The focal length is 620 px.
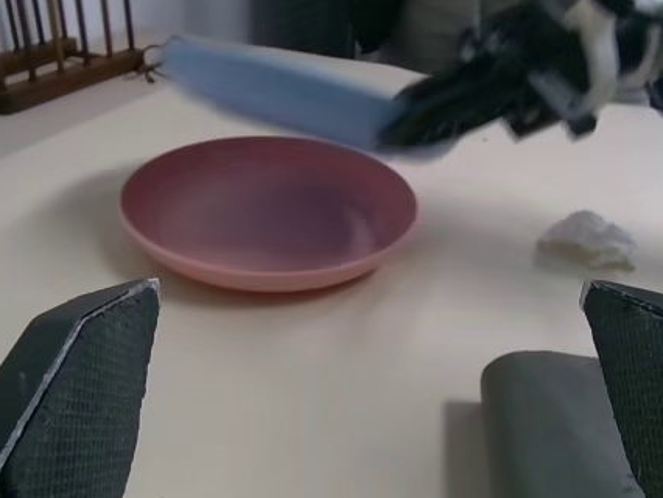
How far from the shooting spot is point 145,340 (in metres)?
0.093

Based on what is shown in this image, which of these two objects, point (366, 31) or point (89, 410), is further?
point (366, 31)

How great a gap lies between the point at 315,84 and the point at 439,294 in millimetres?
139

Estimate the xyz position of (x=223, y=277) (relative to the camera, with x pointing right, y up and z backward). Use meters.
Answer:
(-0.056, -0.015, -0.320)

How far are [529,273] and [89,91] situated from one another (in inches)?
19.30

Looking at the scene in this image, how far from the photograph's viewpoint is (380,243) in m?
0.381

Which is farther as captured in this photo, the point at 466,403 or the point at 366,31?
the point at 366,31

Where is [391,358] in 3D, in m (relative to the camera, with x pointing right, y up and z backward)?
(0.030, -0.054, -0.302)

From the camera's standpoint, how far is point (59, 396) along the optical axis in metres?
0.066

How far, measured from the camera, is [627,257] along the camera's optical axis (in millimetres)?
389

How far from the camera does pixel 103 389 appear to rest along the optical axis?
0.252 feet

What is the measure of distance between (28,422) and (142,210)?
0.338 metres

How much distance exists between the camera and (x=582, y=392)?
0.243 m

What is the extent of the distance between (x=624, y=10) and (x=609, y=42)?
1.6 cm

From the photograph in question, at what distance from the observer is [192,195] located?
1.376ft

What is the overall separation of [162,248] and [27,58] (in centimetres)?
41.3

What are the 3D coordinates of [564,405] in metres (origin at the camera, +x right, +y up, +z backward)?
(0.090, -0.061, -0.238)

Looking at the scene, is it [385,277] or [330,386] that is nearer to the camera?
[330,386]

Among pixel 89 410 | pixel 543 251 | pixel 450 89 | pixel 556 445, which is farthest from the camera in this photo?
pixel 543 251

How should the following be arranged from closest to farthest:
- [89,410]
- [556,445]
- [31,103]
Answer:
[89,410] < [556,445] < [31,103]

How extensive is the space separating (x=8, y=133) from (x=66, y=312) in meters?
0.526

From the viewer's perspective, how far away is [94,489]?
0.072 metres

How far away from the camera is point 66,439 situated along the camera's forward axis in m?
0.067
